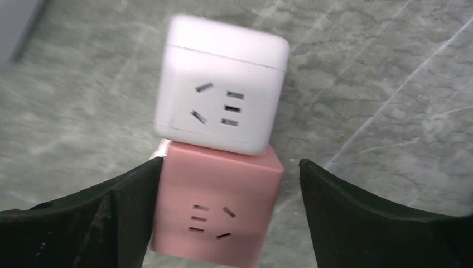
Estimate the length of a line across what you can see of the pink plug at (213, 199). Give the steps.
Actual size ~ 5.6 cm
Endpoints: (158, 191), (272, 209)
Apparent size = sqrt((272 - 158)**2 + (209 - 191)**2) = 115 px
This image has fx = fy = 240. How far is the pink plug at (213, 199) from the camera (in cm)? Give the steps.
Distance = focal length * actual size / apparent size = 240 * 5.6 / 115 = 11.7 cm
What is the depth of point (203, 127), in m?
0.112
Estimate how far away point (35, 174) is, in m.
0.175
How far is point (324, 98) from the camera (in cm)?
17.0
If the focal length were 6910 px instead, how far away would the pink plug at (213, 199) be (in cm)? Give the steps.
Distance = focal length * actual size / apparent size = 6910 * 5.6 / 115 = 336.5 cm
